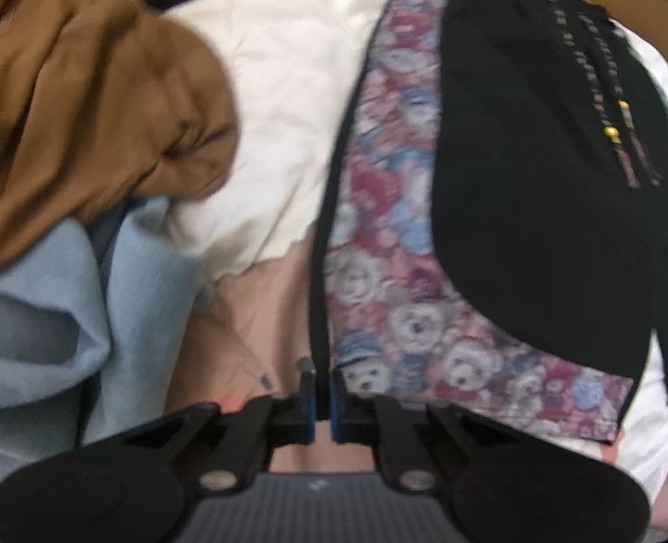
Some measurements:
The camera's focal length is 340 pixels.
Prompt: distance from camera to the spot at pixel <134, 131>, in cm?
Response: 18.5cm

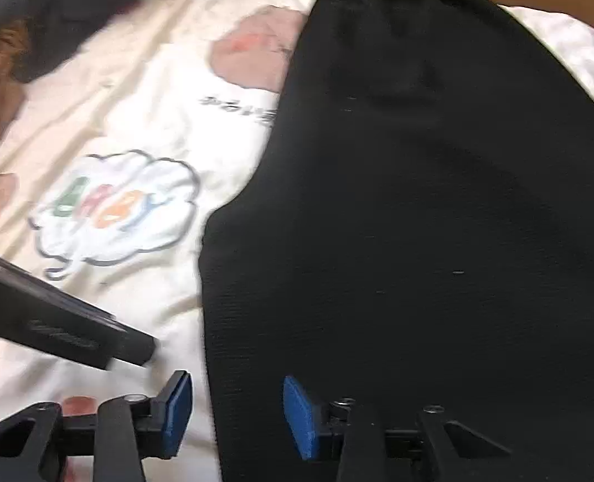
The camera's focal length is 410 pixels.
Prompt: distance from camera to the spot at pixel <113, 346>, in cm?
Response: 15.3cm

